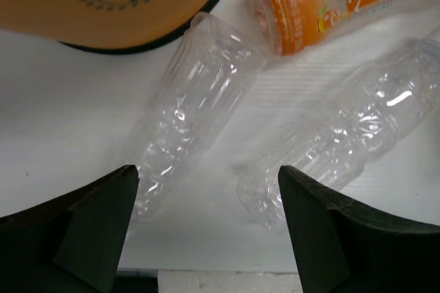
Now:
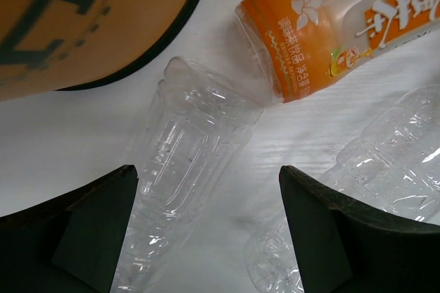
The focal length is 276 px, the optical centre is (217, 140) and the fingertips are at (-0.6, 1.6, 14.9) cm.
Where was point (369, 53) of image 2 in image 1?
[347, 16]
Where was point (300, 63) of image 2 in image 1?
[297, 16]
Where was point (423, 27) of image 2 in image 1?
out of view
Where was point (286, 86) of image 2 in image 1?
[284, 36]
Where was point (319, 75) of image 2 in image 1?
[309, 29]
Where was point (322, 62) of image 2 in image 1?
[313, 17]
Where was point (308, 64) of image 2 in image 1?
[302, 18]
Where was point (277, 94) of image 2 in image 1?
[277, 48]
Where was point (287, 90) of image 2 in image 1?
[285, 40]
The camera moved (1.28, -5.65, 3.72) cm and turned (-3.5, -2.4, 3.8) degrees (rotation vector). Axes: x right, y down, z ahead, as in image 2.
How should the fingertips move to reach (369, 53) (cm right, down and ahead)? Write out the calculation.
Same point in image 1: (347, 16)
Lens distortion: small
Without the rotation = (347, 16) rotated by (3.5, 2.4, -3.8) degrees = (356, -17)
Parallax in y = -17 - 53 = -70 px
Pixels from centre = -17 - 140 = -157 px
Depth = (focal length * move down - pixels from centre * move ahead) / parallax = (276 * (-5.65) - (-157) * 3.72) / (-70) = (-1559.4 - (-584.04)) / (-70) = -975.36 / (-70) = 13.9 cm
Right of the camera = (x - centre x) * depth / focal length = (369 - 217) * 13.9 / 276 = 7.7 cm
Down from the camera = (y - centre y) * depth / focal length = (53 - 140) * 13.9 / 276 = -4.4 cm
From the fingertips = (right, down, depth) - fingertips = (7.7, -4.4, 13.9) - (-0.6, 1.6, 14.9) = (8.3, -6.0, -1.0) cm
If I closed now, would that point be between the fingertips? no
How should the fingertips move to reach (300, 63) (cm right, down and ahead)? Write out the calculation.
Same point in image 1: (297, 16)
Lens distortion: small
Without the rotation = (297, 16) rotated by (3.5, 2.4, -3.8) degrees = (303, -12)
Parallax in y = -12 - 63 = -75 px
Pixels from centre = -12 - 140 = -152 px
Depth = (focal length * move down - pixels from centre * move ahead) / parallax = (276 * (-5.65) - (-152) * 3.72) / (-75) = (-1559.4 - (-565.44)) / (-75) = -993.96 / (-75) = 13.3 cm
Right of the camera = (x - centre x) * depth / focal length = (300 - 217) * 13.3 / 276 = 4.0 cm
Down from the camera = (y - centre y) * depth / focal length = (63 - 140) * 13.3 / 276 = -3.7 cm
From the fingertips = (right, down, depth) - fingertips = (4.0, -3.7, 13.3) - (-0.6, 1.6, 14.9) = (4.6, -5.3, -1.6) cm
If I closed now, would that point be between the fingertips? no
